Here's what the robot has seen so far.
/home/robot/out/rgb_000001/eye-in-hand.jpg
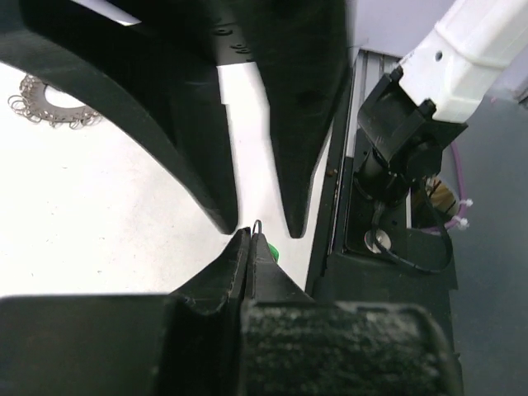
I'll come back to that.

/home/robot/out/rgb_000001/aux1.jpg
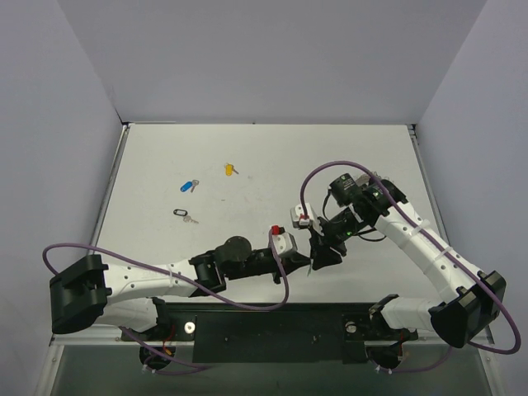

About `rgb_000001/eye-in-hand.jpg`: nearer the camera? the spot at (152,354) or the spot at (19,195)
the spot at (152,354)
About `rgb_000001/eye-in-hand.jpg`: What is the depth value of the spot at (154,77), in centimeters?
~9.7 cm
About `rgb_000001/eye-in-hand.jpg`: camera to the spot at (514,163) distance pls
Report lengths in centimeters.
~46.2 cm
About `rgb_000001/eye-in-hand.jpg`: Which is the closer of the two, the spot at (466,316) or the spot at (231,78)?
the spot at (466,316)
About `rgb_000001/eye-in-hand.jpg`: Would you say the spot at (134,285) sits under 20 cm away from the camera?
no
